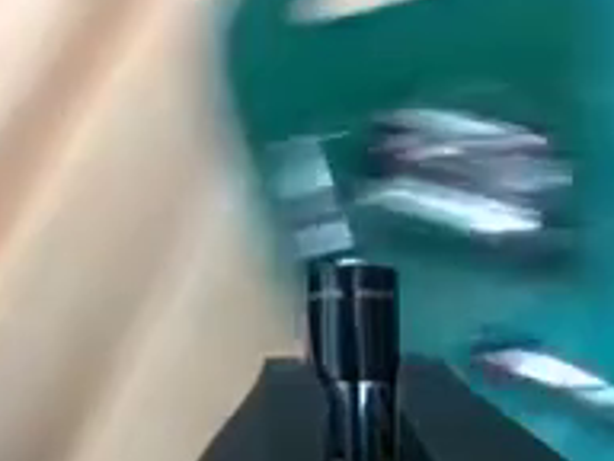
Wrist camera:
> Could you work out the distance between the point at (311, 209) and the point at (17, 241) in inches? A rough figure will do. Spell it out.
Three inches.
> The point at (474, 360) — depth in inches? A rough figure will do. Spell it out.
Nine inches.
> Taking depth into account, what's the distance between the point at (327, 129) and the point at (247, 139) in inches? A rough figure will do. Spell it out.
One inch.
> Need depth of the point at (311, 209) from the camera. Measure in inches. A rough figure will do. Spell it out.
Ten inches.
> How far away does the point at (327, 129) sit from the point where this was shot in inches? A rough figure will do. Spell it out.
Ten inches.
